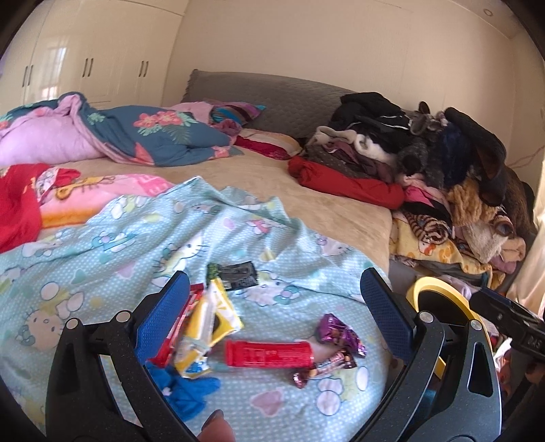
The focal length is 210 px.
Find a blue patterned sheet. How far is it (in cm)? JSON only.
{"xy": [112, 245], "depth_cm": 27.1}
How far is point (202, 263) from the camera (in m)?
0.29
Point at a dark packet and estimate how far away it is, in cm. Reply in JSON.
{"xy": [235, 272], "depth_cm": 28.9}
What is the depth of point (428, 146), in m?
0.79
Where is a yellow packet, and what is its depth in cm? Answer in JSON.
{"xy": [211, 322], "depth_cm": 19.6}
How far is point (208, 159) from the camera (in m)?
0.89
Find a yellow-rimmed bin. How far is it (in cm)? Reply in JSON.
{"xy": [439, 285], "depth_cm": 33.3}
